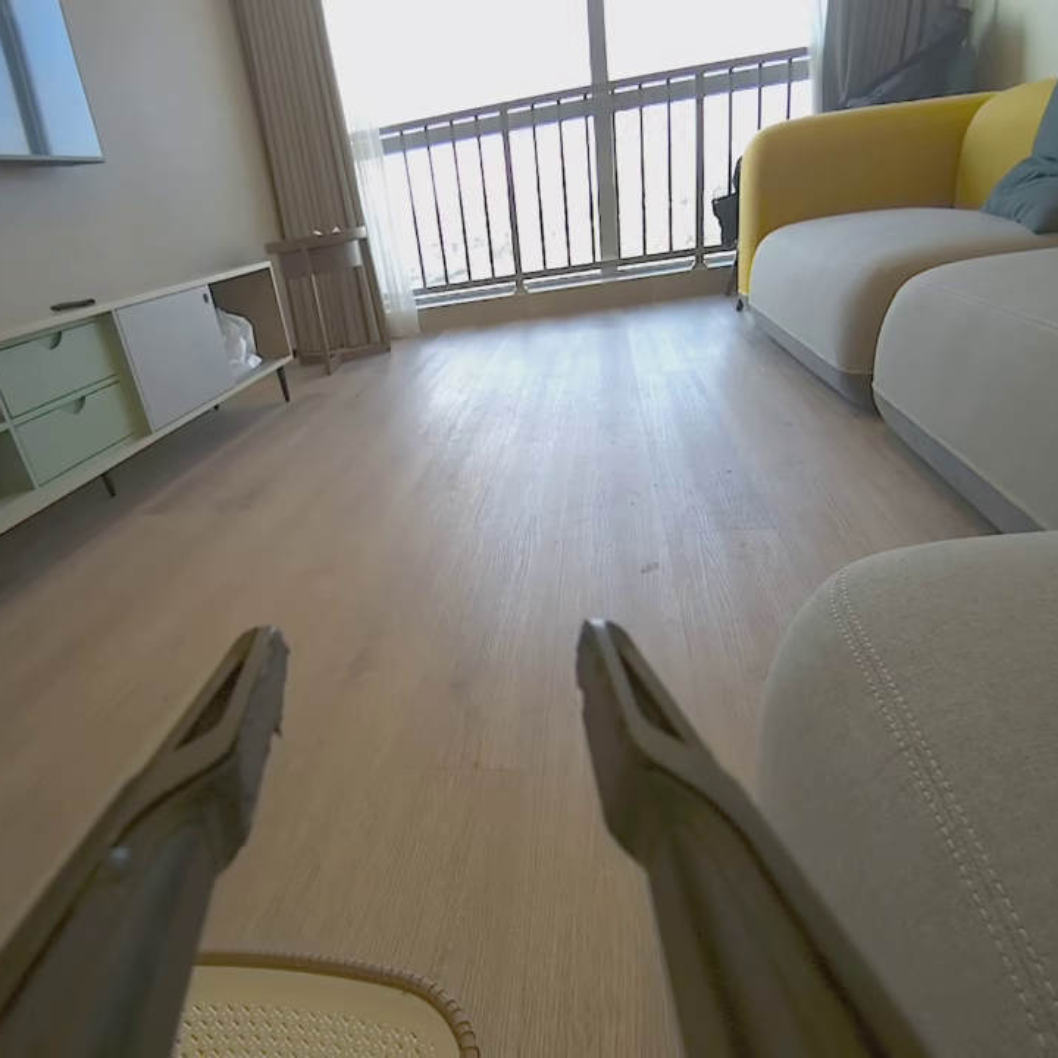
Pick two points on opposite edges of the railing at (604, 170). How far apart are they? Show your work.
Real span ≈ 77.9 cm
Endpoints: (590, 87), (622, 269)
Apparent span = √((622 - 590)² + (269 - 87)²) = 185 px
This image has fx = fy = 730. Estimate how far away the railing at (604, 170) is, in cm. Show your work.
Distance from the camera = focal length · real span / apparent span = 730 · 77.9 / 185 = 307.4 cm
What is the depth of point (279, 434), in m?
2.343
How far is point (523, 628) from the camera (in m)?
1.067
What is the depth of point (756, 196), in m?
2.374
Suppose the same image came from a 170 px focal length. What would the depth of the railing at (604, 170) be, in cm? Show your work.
Distance from the camera = focal length · real span / apparent span = 170 · 77.9 / 185 = 71.6 cm
